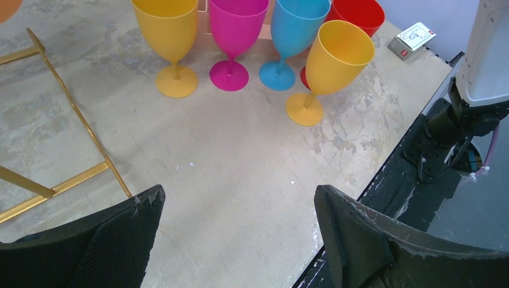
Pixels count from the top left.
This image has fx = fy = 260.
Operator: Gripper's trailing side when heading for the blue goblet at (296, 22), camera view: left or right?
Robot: left
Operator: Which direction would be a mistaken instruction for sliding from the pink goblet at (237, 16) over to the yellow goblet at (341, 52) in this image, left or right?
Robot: left
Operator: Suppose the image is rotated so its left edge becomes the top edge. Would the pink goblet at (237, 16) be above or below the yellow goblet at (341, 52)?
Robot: above
